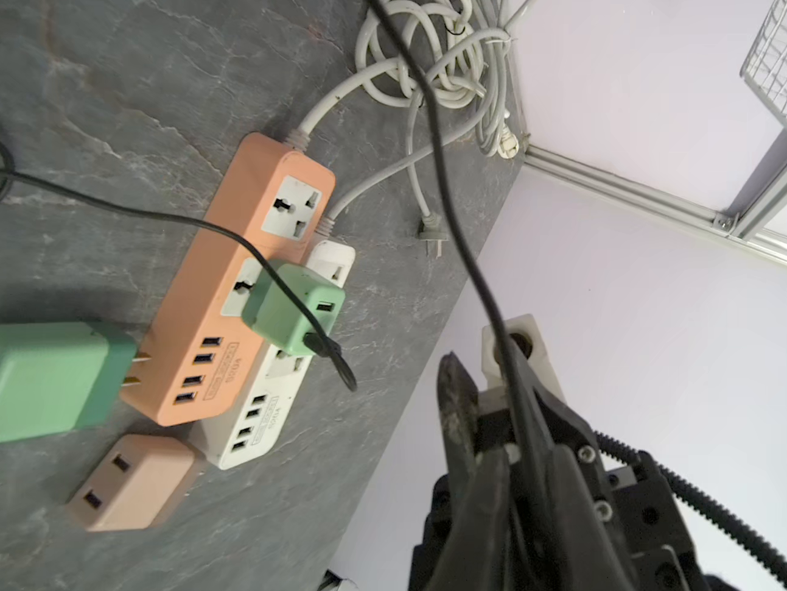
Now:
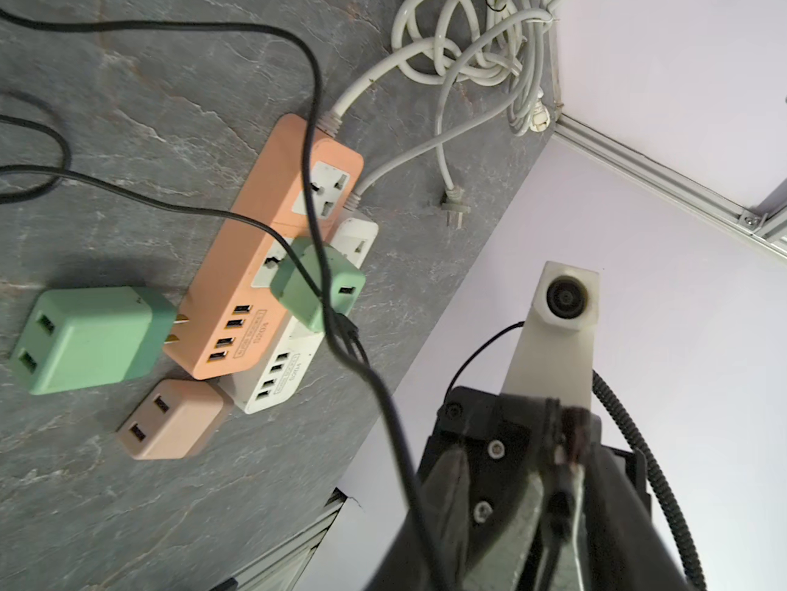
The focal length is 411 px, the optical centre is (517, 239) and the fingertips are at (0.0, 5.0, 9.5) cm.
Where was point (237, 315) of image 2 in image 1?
[206, 348]
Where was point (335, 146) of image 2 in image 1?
[304, 160]
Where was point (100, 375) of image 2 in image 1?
[46, 422]
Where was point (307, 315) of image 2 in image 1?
[284, 336]
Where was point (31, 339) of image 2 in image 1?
out of view
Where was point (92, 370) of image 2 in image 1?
[36, 415]
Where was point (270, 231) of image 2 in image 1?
[242, 242]
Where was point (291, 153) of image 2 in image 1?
[259, 169]
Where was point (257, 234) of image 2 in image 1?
[227, 250]
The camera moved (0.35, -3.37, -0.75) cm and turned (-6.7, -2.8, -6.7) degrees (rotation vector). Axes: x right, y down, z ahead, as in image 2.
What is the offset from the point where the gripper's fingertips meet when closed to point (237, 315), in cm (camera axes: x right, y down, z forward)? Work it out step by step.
Same point in image 1: (206, 348)
Lens distortion: small
Without the rotation = (206, 348) rotated by (6.7, 2.8, 6.7) degrees = (235, 262)
Shift in y = 262 - 315 = -53 px
Pixels from centre = 262 - 239 = 23 px
Depth = (focal length × move down - pixels from centre × move ahead) / shift = (411 × (-3.37) - 23 × (-0.75)) / (-53) = (-1385.07 - (-17.25)) / (-53) = -1367.82 / (-53) = 25.8 cm
Right of the camera ≈ -17.6 cm
Down from the camera ≈ 4.5 cm
From the fingertips = (right, down, depth) - fingertips = (-17.6, 4.5, 25.8) - (0.0, 5.0, 9.5) = (-17.6, -0.5, 16.3) cm
Between the fingers? no
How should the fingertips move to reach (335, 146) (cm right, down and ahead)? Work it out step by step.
Same point in image 1: (304, 160)
Lens distortion: small
Without the rotation = (304, 160) rotated by (6.7, 2.8, 6.7) degrees = (336, 88)
Shift in y = 88 - 146 = -58 px
Pixels from centre = 88 - 239 = -151 px
Depth = (focal length × move down - pixels from centre × move ahead) / shift = (411 × (-3.37) - (-151) × (-0.75)) / (-58) = (-1385.07 - 113.25) / (-58) = -1498.32 / (-58) = 25.8 cm
Right of the camera ≈ -11.5 cm
Down from the camera ≈ -5.5 cm
From the fingertips = (right, down, depth) - fingertips = (-11.5, -5.5, 25.8) - (0.0, 5.0, 9.5) = (-11.5, -10.5, 16.3) cm
Between the fingers? no
